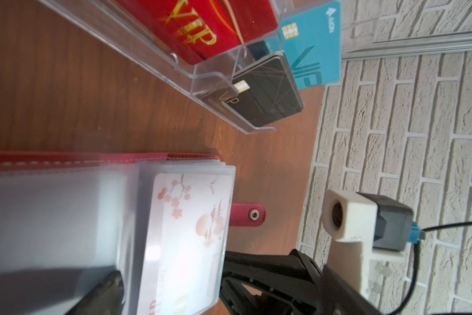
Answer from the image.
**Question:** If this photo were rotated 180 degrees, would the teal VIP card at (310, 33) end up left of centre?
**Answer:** Yes.

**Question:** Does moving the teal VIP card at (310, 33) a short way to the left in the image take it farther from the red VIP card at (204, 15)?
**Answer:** No.

